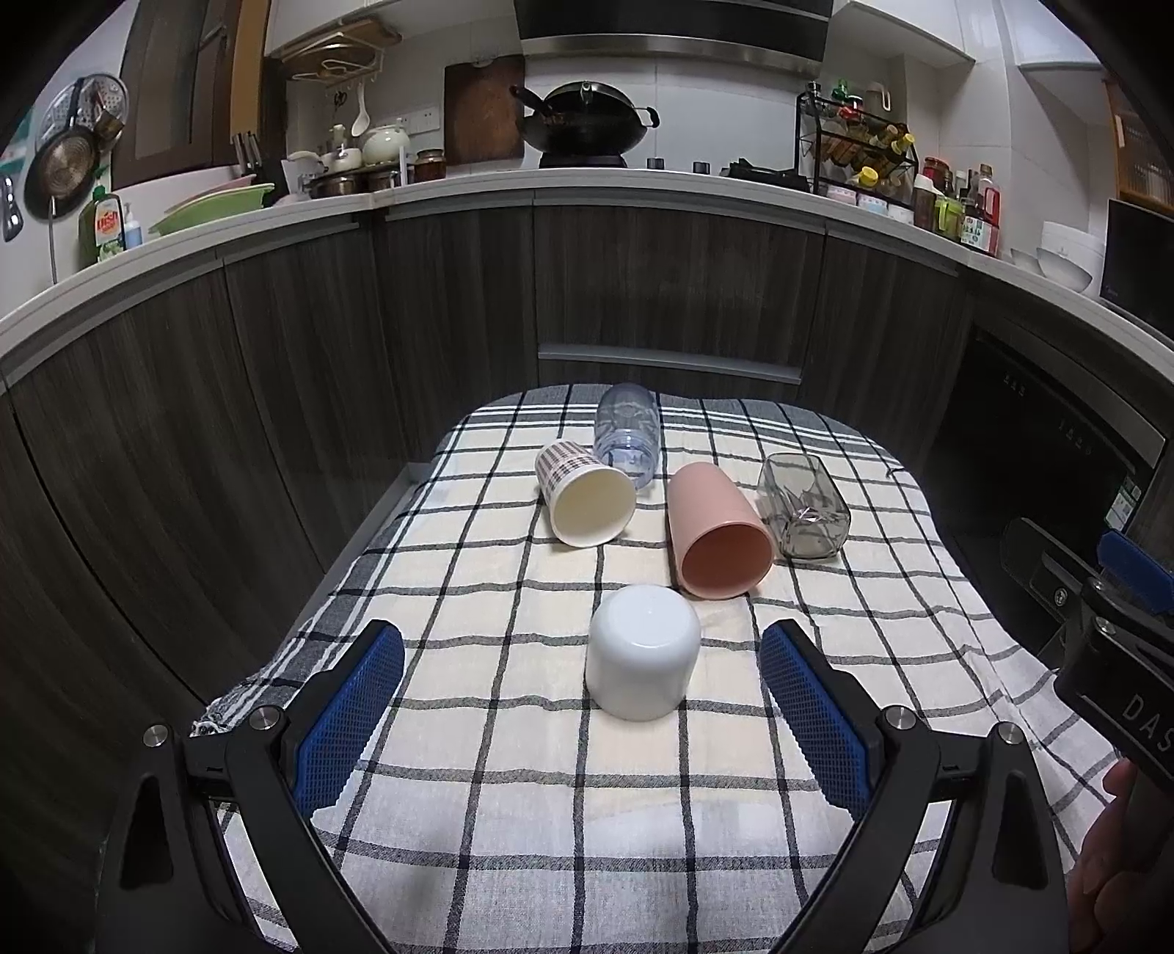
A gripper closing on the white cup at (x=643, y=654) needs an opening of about 6.2 centimetres.
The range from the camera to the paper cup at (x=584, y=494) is 36.3 centimetres.
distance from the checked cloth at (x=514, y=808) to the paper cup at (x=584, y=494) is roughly 23.9 centimetres
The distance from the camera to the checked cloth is 20.5 centimetres.
